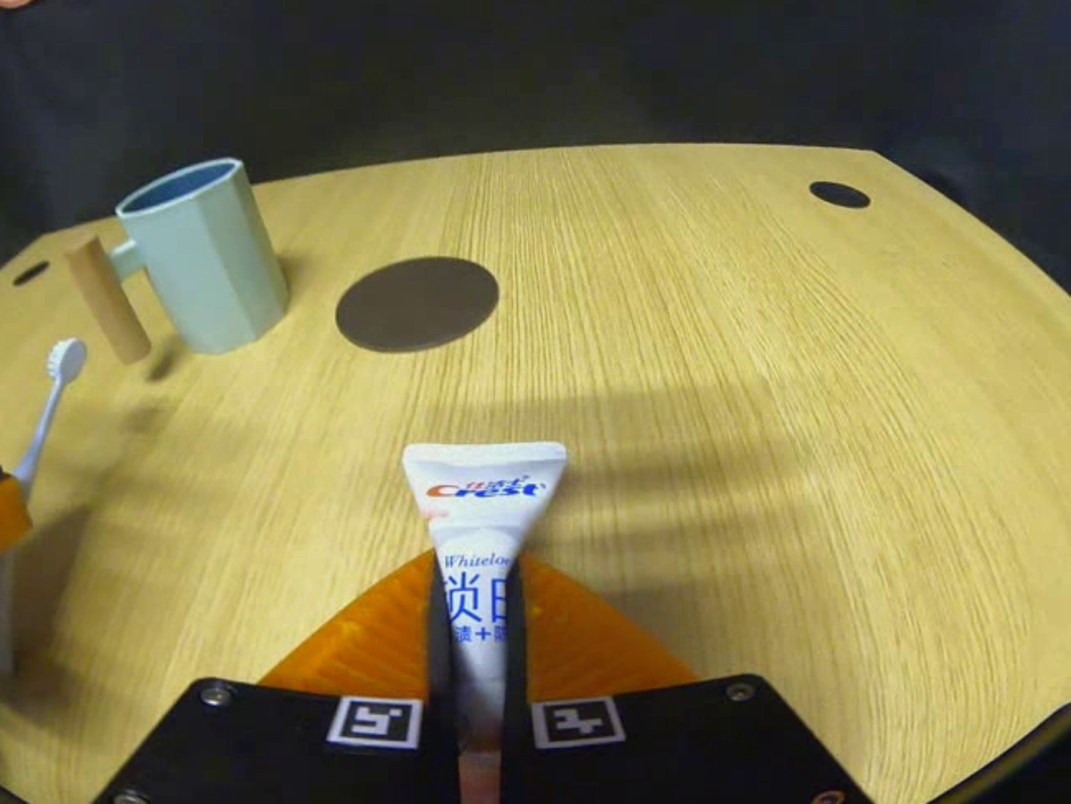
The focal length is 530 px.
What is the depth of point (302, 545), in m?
0.171
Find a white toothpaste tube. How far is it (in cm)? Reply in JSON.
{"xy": [484, 502], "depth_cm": 14.9}
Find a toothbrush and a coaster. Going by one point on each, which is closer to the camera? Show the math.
Toothbrush: at (65, 364), depth ~ 17.2 cm
Coaster: at (416, 302), depth ~ 28.5 cm
Comparison: 17.2 < 28.5
Answer: toothbrush
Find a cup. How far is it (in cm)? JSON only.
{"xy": [205, 258], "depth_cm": 23.8}
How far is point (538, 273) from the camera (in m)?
0.296
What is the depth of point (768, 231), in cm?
30.2
